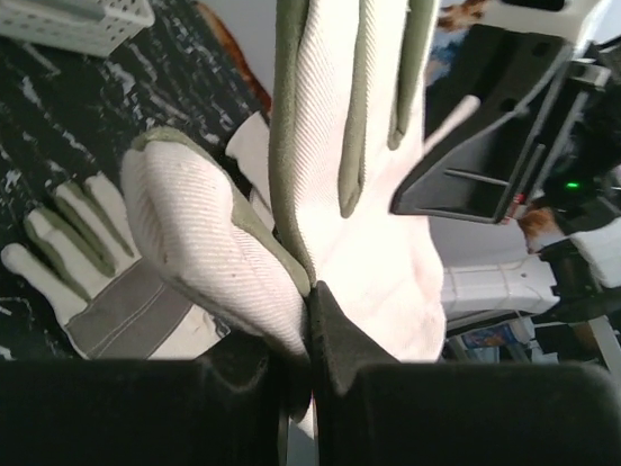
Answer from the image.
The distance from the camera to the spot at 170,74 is 0.595 meters.
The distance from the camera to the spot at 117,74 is 0.517 meters.
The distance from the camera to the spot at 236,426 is 0.049 meters.
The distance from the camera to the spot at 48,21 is 0.412 meters.
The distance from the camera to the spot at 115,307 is 0.391 meters.
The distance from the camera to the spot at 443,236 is 0.846 meters.
